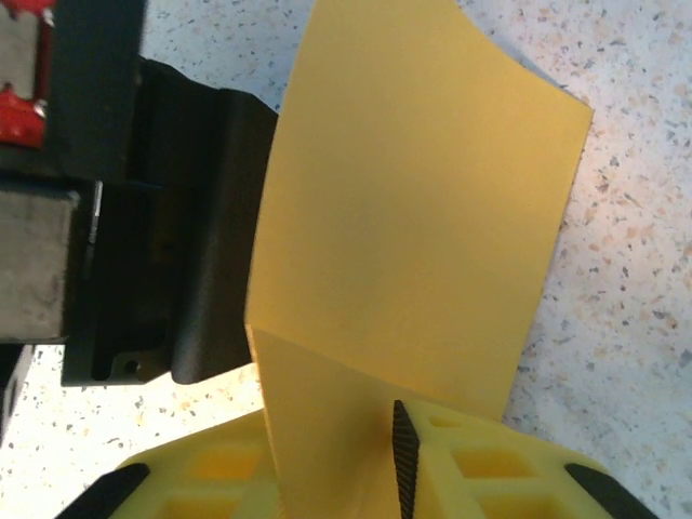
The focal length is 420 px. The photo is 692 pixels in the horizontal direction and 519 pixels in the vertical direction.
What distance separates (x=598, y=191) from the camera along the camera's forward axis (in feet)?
0.40

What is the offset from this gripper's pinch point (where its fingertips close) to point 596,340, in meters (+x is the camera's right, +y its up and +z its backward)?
(0.067, 0.014, -0.022)

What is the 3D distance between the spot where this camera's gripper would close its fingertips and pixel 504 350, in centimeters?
5.0

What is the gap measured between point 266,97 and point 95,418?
138 mm

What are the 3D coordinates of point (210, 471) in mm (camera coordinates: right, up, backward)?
(-23, -35, -70)

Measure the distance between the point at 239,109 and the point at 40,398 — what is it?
0.518 ft

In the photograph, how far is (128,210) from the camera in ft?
0.25

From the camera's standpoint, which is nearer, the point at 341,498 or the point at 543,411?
the point at 341,498

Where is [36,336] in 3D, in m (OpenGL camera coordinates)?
(-0.038, -0.009, -0.051)

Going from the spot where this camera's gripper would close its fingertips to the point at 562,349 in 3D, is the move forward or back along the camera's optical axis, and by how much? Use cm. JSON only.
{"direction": "forward", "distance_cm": 2.4}

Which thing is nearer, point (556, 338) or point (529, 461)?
point (529, 461)

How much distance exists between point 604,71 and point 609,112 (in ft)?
0.05

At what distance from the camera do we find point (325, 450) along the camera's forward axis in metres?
0.08

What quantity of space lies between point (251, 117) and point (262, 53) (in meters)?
0.11

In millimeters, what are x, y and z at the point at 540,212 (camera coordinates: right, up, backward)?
(56, 15, -122)

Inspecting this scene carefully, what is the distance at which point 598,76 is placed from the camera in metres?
0.13

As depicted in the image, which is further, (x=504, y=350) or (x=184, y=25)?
(x=184, y=25)

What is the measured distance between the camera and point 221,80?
174 mm

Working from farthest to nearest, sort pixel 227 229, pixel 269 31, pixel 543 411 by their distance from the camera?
pixel 269 31
pixel 543 411
pixel 227 229

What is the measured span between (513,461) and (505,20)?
0.460ft

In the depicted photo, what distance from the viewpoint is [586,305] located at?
0.12 metres

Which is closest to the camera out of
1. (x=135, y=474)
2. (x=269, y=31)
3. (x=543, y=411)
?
(x=135, y=474)

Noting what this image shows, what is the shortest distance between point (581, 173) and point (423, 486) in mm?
105

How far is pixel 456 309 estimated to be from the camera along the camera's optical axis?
0.366ft

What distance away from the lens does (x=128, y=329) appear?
3.31 inches

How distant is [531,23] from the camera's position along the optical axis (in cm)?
14.0

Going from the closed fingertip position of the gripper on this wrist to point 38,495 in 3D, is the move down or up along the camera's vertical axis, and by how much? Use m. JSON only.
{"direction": "down", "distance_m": 0.052}
